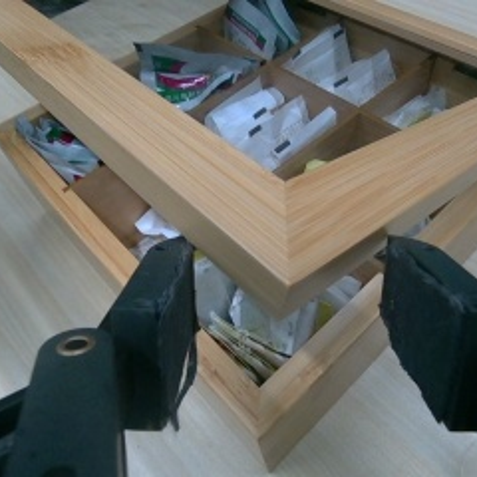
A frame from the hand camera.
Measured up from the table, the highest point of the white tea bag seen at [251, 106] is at 6.9 centimeters.
